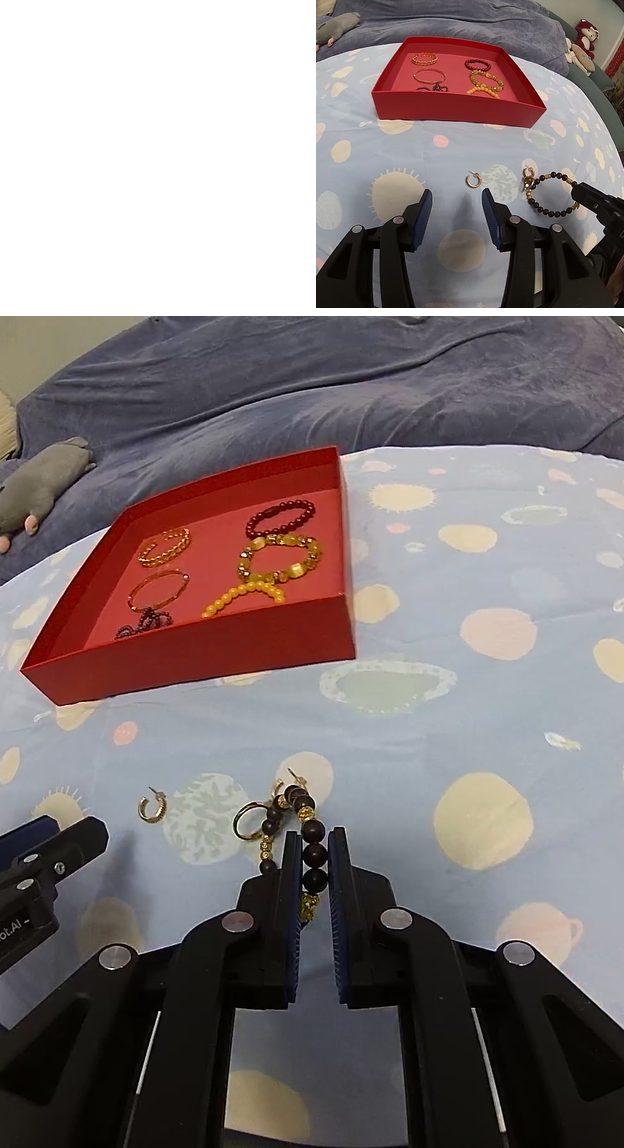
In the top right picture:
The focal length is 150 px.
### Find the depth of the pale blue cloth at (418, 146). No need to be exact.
0.17 meters.

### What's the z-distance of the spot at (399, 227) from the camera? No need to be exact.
0.07 meters.

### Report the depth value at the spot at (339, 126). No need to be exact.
0.15 meters.

